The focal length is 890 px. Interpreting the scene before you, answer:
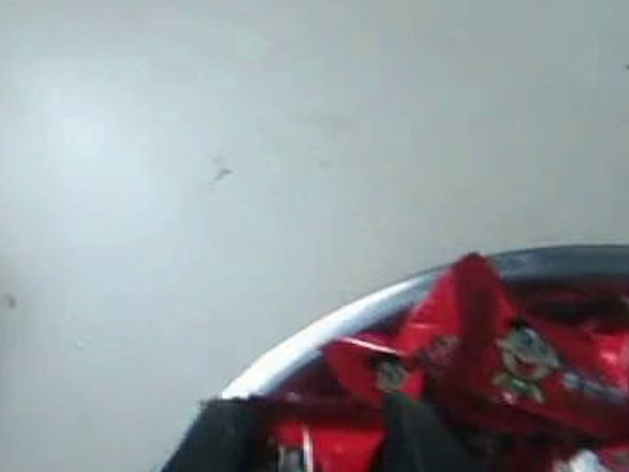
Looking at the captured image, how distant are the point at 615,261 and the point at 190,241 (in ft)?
0.414

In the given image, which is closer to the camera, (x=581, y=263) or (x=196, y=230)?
(x=581, y=263)

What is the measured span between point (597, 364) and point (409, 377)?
0.038 m

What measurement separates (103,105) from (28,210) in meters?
0.042

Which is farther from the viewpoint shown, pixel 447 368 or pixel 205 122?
pixel 205 122

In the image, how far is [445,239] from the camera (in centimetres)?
24.3

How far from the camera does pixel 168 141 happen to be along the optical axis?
283 millimetres

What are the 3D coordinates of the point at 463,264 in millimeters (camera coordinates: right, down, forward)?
(30, 6, 182)

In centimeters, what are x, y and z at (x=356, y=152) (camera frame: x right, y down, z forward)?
(1.3, -2.5, 26.2)

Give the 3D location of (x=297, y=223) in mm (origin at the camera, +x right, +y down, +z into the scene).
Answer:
(-5, -4, 258)

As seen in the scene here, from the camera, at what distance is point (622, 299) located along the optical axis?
0.192m

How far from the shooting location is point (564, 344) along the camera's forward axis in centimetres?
17.8

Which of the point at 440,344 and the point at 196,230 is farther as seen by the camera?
the point at 196,230

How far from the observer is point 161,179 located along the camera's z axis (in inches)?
10.94

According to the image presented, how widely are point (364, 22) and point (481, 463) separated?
0.147 metres

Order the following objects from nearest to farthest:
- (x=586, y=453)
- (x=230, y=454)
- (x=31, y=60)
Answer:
(x=230, y=454) < (x=586, y=453) < (x=31, y=60)

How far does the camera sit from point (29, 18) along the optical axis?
324mm

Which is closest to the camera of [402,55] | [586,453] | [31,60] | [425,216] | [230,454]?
[230,454]

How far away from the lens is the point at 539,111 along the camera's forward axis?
9.83 inches

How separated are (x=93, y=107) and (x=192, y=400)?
0.110m

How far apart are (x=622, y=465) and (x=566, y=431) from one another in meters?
0.012

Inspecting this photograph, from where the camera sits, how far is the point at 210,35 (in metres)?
0.296

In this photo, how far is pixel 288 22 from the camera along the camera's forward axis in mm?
289
